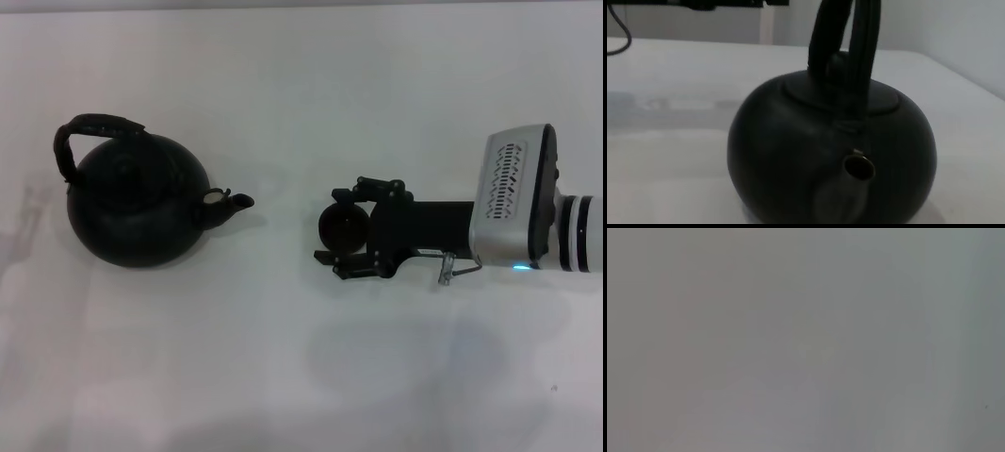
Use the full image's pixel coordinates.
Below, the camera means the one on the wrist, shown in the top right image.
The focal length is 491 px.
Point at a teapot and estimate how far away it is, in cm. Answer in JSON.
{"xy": [786, 165], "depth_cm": 27.0}
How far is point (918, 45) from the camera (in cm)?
78.5
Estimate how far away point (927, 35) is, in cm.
75.9
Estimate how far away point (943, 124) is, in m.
0.524
